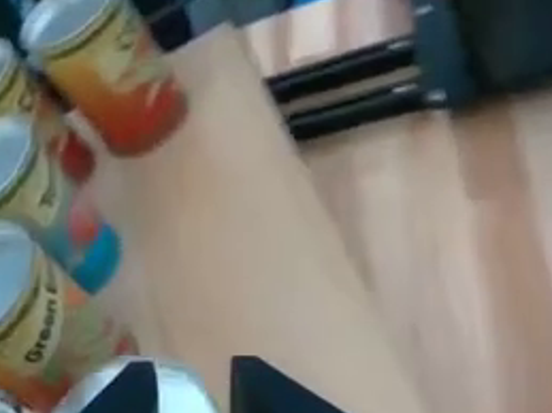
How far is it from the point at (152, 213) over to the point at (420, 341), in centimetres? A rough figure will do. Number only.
19
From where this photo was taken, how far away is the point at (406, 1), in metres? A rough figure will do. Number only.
0.63
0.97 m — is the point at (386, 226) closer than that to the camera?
Yes.
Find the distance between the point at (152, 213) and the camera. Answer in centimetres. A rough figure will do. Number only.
40
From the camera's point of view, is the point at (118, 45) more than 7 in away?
Yes.
